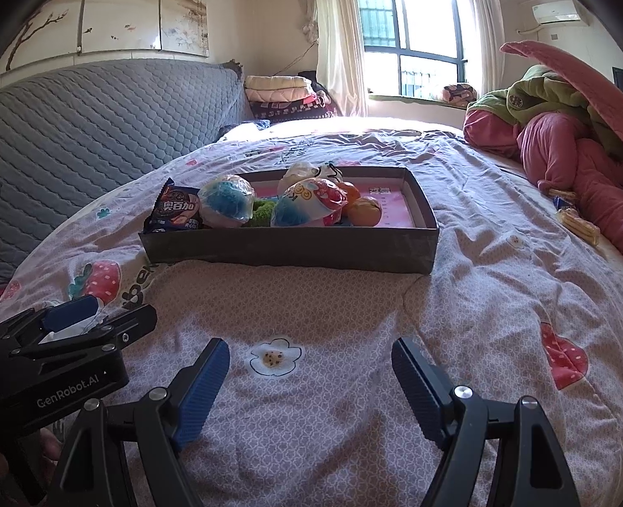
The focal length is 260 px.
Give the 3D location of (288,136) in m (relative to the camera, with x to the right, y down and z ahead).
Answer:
(-0.082, -0.427, 0.857)

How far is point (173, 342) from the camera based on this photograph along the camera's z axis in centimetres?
15.5

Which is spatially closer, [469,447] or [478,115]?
[469,447]

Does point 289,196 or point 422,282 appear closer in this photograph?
point 422,282

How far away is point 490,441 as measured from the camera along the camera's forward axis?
74 millimetres

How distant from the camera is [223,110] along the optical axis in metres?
1.331

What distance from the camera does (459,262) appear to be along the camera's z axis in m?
0.193

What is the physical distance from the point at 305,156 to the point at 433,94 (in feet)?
9.521

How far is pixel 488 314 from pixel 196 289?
22.6 centimetres

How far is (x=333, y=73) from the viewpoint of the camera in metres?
2.159

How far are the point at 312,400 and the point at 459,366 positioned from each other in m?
0.084

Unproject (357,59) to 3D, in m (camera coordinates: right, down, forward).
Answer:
(0.472, -2.043, 2.059)

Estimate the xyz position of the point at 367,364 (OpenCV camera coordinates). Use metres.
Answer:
(0.031, 0.061, 0.129)

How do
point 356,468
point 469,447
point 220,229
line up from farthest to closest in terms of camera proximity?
point 220,229
point 356,468
point 469,447

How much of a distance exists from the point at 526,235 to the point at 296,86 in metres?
1.961

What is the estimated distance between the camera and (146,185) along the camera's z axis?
22.13 inches

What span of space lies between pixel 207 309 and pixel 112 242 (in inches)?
11.46

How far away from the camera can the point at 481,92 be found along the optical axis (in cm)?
192.5

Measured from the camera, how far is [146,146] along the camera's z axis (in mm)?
800

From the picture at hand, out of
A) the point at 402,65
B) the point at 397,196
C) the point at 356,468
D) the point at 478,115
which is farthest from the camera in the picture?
the point at 402,65

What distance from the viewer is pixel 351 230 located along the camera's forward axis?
18.5 cm

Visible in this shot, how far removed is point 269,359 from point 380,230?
0.116 m

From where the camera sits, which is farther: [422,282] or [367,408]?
[422,282]
